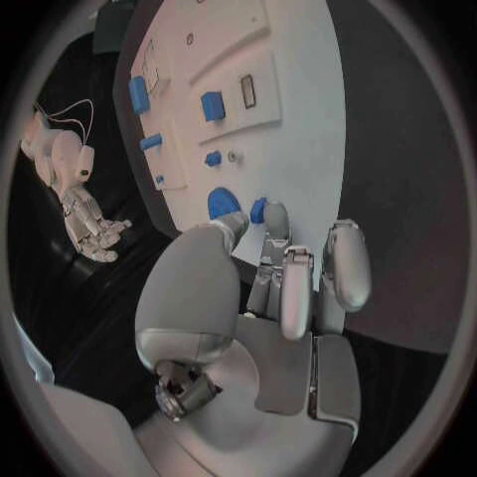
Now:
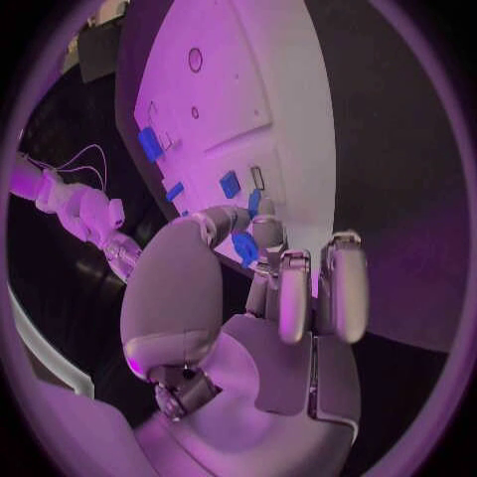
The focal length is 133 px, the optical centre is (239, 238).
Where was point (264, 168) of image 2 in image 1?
[257, 77]
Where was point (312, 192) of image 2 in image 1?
[317, 103]
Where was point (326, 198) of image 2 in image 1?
[335, 109]
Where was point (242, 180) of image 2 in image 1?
[229, 101]
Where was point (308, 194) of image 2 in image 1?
[312, 106]
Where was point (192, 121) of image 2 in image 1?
[185, 51]
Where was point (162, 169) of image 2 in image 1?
[145, 128]
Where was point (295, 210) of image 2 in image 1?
[294, 133]
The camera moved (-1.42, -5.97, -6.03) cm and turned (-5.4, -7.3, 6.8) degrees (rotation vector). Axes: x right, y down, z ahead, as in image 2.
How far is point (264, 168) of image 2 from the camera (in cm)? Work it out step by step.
In image 1: (257, 77)
Lens distortion: too large to triangulate
Estimated depth ≈ 12.7 cm
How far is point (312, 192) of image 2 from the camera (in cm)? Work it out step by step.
In image 1: (317, 103)
Lens distortion: too large to triangulate
Estimated depth ≈ 11.6 cm
